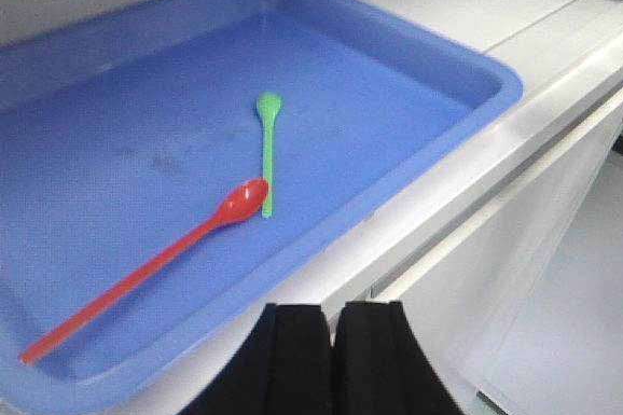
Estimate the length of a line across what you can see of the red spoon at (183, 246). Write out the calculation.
Real size ≈ 14.1 cm
Edges: (30, 364), (267, 183)
Size in pixels = √((267 − 30)² + (364 − 183)²) = 298 px
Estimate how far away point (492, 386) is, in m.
1.059
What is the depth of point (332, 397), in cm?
8.4
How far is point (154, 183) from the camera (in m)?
0.307
